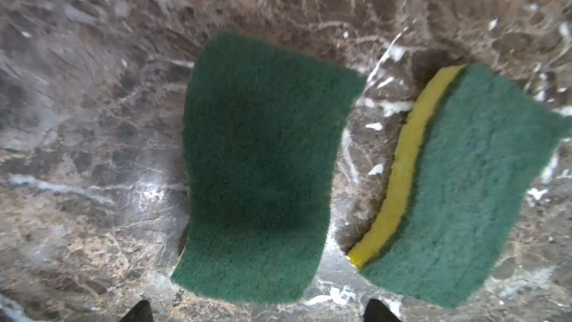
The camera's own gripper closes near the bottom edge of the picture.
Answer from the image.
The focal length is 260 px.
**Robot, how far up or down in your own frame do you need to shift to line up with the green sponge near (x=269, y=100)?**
up 63 mm

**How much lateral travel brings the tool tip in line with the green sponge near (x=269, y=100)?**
right 7 mm

